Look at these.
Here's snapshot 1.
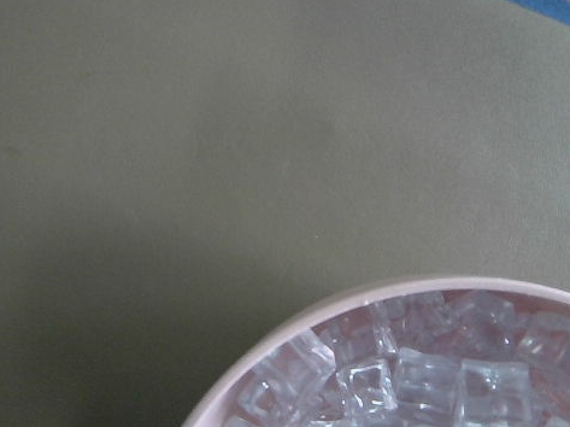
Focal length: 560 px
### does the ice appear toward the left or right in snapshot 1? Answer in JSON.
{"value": "right"}

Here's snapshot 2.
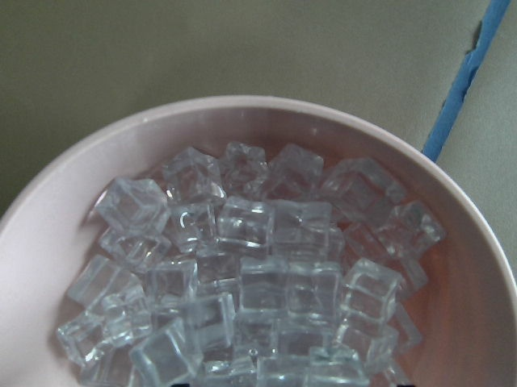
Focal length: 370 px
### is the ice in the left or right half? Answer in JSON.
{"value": "left"}

